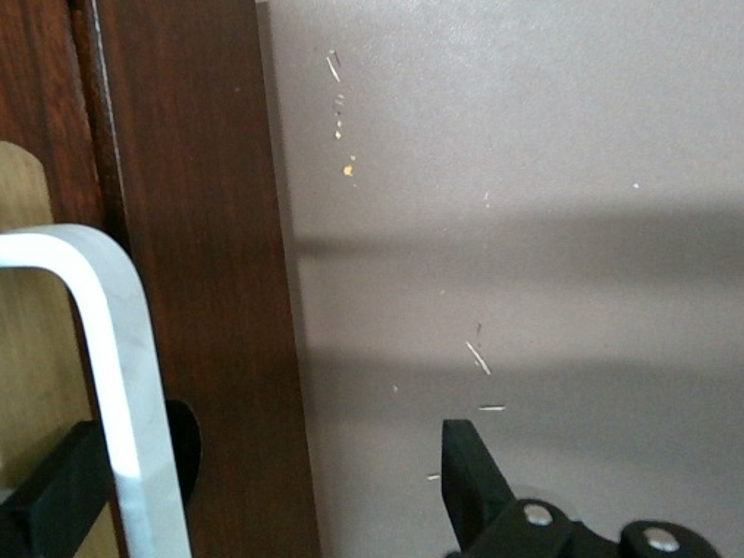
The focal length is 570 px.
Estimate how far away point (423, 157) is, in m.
0.242
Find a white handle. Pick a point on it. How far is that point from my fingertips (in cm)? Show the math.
Where the fingertips would meet: pixel (275, 433), depth ≈ 16.4 cm
White handle: pixel (96, 269), depth ≈ 11.8 cm
Ahead = object depth - fingertip depth = 11.8 - 16.4 = -4.6 cm
Right of the fingertips ≈ -3.4 cm
Down from the fingertips ≈ -5.2 cm
Total distance = sqrt(ahead^2 + right^2 + down^2) = sqrt((-4.6)^2 + (-3.4)^2 + (-5.2)^2) = 7.7 cm
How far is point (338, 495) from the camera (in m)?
0.290
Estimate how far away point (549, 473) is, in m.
0.247
